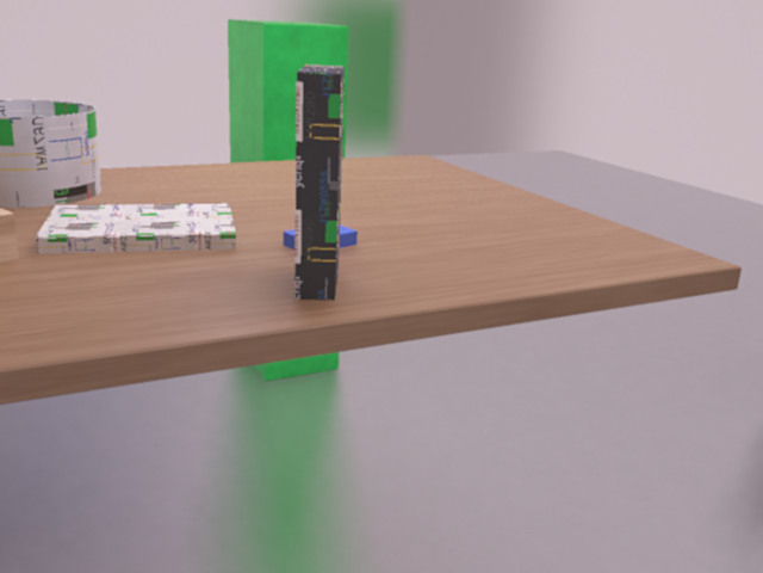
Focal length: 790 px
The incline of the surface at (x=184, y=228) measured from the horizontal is 1 deg.
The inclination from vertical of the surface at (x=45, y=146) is 0 deg.
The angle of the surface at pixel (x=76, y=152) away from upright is 0 deg.
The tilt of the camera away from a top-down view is 71 deg.
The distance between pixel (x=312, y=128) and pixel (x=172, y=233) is 26.7 cm.
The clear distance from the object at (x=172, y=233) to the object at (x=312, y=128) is 10.3 cm.
